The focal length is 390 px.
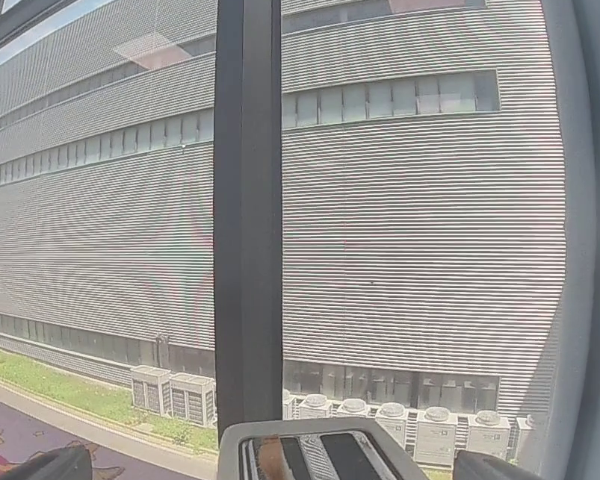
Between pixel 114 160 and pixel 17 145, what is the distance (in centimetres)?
58.7

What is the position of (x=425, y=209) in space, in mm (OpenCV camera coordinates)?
(221, -55, 670)

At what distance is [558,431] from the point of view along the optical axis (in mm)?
419

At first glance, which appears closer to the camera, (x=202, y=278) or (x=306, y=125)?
(x=306, y=125)

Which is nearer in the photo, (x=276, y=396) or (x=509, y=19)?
(x=509, y=19)

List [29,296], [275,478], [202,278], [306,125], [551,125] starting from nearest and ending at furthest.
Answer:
1. [275,478]
2. [551,125]
3. [306,125]
4. [202,278]
5. [29,296]

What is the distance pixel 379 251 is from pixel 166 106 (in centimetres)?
62.4

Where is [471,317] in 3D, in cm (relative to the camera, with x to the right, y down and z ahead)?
(29.5, 13.0, 63.1)

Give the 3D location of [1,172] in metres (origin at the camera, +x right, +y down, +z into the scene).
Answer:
(-1.137, -0.278, 1.238)

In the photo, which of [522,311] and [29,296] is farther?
[29,296]

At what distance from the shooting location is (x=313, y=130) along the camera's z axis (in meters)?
0.753

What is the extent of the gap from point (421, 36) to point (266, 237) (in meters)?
0.494

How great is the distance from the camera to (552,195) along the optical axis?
573 millimetres

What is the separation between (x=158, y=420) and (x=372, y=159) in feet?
2.670

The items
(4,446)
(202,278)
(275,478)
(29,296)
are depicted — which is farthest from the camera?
(29,296)

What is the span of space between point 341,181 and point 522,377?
477 mm

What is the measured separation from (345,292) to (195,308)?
355 mm

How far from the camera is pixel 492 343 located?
0.613 metres

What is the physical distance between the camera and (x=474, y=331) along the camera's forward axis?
627mm

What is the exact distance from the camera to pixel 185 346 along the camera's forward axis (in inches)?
34.11

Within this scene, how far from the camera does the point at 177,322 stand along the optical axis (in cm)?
87.5

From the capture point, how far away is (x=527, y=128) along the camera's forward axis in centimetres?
59.4

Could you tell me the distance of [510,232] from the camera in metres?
0.605
